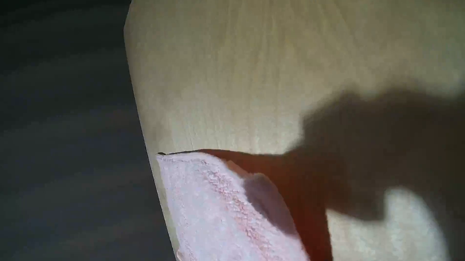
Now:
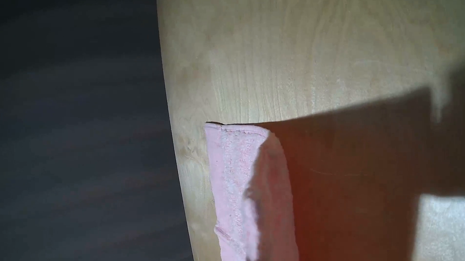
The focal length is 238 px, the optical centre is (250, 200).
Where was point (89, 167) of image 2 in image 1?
[88, 217]
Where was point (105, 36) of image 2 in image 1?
[93, 87]
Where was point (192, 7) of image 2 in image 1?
[148, 63]
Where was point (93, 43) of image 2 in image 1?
[82, 95]
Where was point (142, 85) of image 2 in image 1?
[136, 133]
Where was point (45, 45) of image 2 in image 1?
[35, 100]
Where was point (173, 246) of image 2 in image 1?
out of view
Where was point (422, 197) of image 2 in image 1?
moved
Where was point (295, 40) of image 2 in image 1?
[233, 107]
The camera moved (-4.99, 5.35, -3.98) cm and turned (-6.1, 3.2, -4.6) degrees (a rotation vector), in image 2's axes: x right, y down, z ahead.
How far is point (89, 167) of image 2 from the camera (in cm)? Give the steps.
Match in image 1: (88, 217)
Lens distortion: too large to triangulate
Estimated depth ≈ 89.3 cm
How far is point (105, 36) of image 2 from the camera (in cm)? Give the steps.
Match in image 1: (93, 87)
Lens distortion: too large to triangulate
Estimated depth ≈ 73.7 cm
